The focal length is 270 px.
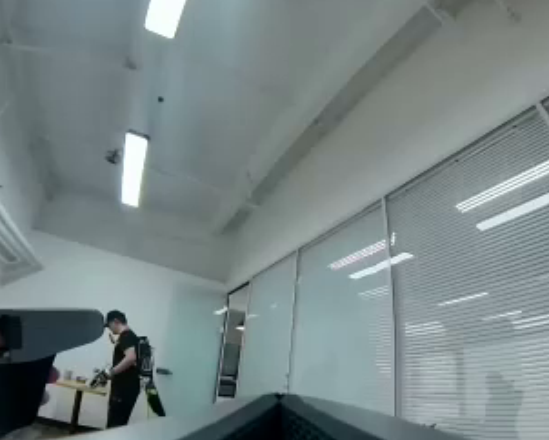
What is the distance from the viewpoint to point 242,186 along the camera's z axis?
3.56 m

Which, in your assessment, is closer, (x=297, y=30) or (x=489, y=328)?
(x=489, y=328)

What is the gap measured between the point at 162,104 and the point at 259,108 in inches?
37.83

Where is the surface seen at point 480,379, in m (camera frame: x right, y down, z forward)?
(0.911, 0.670, 0.890)

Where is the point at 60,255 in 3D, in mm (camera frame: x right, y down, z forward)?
(-3039, 403, 3371)

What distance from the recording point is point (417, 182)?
1653 mm

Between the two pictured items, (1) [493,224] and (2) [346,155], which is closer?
(1) [493,224]

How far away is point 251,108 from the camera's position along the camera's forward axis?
8.775 ft

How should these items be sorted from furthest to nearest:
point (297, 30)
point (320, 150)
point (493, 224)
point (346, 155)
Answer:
1. point (320, 150)
2. point (346, 155)
3. point (297, 30)
4. point (493, 224)

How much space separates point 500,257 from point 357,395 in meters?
1.15

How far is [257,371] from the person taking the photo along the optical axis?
2.61 m

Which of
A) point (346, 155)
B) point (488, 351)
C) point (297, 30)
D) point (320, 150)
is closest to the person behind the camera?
point (488, 351)

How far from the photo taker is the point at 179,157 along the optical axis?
130.02 inches

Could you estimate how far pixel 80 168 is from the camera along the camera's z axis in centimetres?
338.3

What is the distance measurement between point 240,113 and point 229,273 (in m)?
2.61

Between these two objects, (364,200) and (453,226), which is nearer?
(453,226)

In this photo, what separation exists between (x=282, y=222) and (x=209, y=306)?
1.92m

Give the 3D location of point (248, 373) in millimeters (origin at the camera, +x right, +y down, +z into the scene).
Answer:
(-314, 1708, 2763)

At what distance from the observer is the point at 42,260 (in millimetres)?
3215

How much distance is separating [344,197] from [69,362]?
3864mm

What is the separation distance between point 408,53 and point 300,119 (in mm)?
1095

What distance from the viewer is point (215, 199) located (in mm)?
4048

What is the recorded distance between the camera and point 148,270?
3.89 metres
